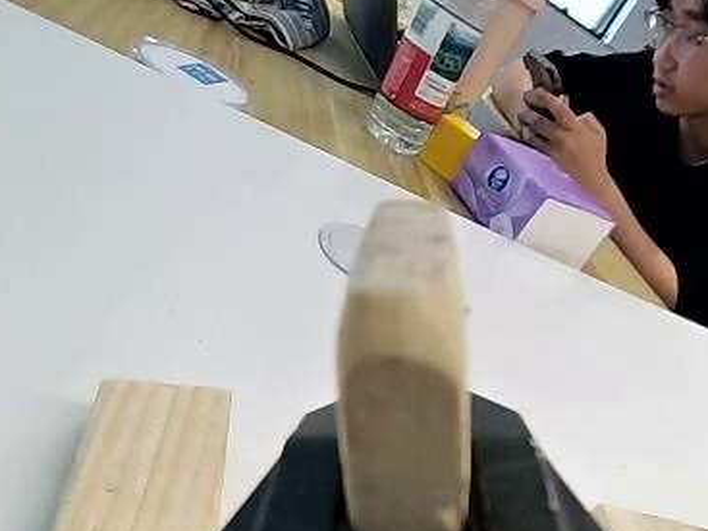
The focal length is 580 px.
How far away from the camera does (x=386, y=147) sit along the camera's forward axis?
0.595 m

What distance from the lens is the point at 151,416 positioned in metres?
0.169

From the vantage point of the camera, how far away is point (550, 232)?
51.9cm

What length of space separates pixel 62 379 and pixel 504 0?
21.08 inches

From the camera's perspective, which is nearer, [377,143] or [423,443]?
[423,443]

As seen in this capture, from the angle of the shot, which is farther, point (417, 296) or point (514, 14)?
point (514, 14)

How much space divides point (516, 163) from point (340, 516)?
0.510m

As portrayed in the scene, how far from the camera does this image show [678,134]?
2.882 ft

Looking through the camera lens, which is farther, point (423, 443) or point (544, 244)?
point (544, 244)

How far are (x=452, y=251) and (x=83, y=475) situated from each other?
126 millimetres

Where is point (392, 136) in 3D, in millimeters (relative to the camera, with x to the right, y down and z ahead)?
(40, -125, 600)

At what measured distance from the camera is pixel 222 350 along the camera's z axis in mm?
225

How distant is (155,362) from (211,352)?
2.3cm

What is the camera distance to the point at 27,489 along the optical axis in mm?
148

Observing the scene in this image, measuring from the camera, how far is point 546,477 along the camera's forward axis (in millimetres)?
63

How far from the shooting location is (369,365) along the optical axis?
0.055 m

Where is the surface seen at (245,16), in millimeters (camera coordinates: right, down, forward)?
(-108, -249, 653)

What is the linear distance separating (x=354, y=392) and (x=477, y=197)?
0.521 m

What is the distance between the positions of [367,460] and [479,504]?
0.55 inches

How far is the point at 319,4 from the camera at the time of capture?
0.758 meters

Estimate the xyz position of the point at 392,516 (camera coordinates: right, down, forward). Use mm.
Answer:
(4, 26, 58)
